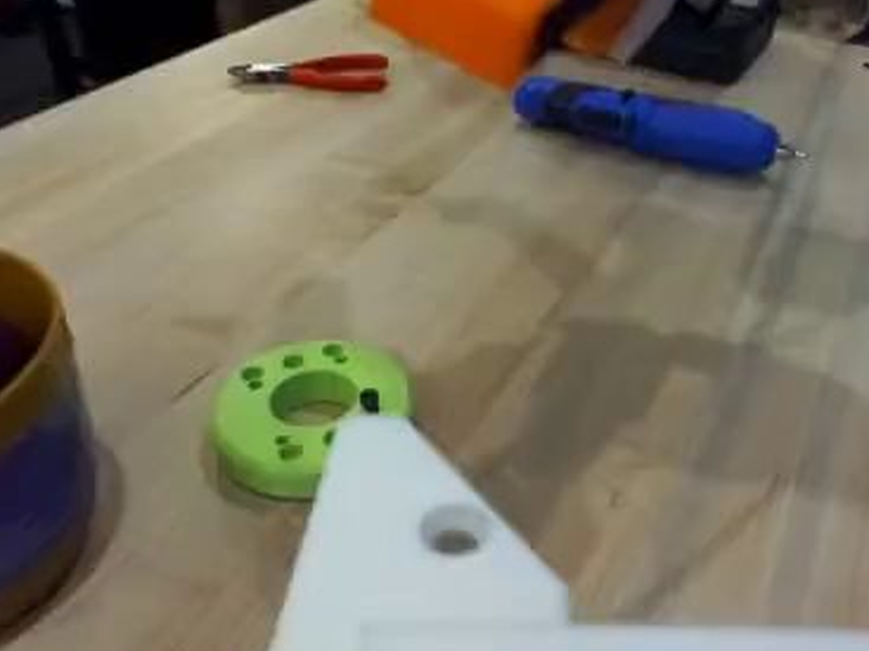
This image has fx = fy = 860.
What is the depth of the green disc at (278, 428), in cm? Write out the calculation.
Actual size ≈ 8.6 cm
Endpoints: (227, 473), (370, 349)
Apparent size = √((370 − 227)² + (473 − 349)²) = 189 px
Depth = focal length × actual size ÷ apparent size = 860 × 8.6 ÷ 189 = 39.1 cm
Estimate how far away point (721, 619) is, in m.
0.329
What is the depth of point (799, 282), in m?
0.524
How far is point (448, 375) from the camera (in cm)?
43.5
